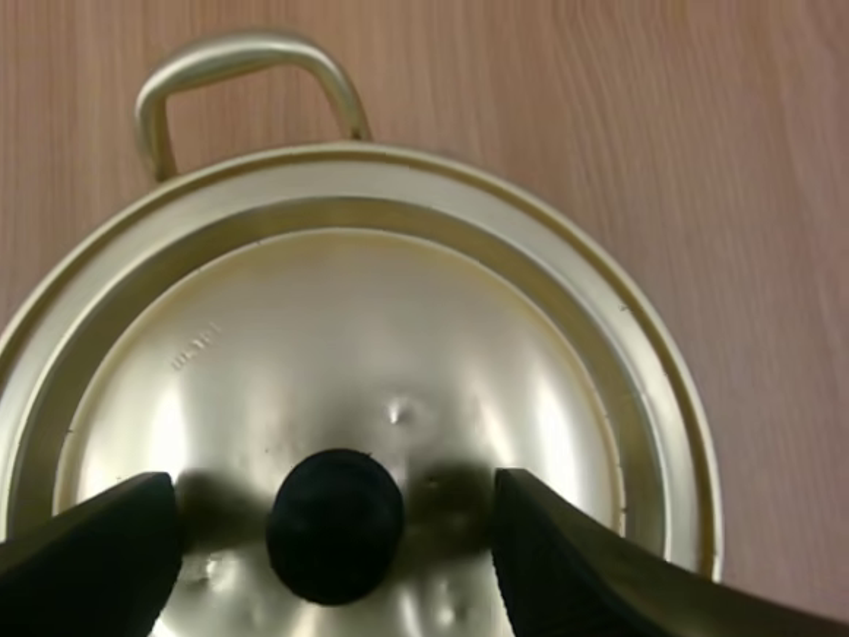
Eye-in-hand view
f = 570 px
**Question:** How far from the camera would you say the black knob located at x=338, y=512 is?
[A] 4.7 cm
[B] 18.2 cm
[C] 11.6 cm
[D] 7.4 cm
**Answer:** C

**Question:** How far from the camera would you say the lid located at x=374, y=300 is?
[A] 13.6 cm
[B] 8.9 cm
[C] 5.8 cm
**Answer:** A

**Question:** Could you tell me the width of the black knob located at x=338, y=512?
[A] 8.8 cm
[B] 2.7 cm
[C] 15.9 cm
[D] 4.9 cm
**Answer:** B

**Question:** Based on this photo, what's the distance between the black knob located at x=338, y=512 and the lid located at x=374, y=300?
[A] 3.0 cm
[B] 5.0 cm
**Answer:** B

